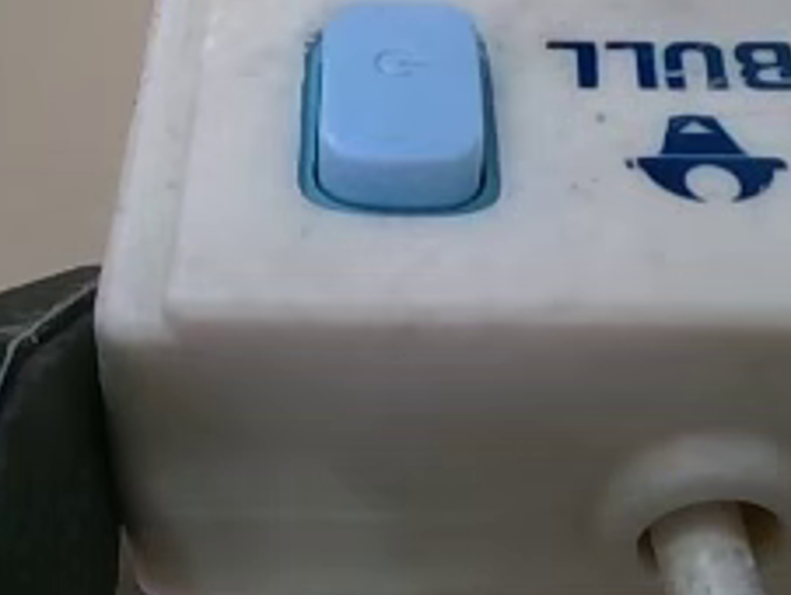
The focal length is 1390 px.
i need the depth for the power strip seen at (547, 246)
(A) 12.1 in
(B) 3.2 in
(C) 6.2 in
B
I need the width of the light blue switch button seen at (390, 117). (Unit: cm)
1.0 cm
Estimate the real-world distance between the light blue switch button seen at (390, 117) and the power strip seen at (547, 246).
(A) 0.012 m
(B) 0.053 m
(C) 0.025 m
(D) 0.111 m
A
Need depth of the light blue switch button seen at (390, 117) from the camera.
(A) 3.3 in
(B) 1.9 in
A
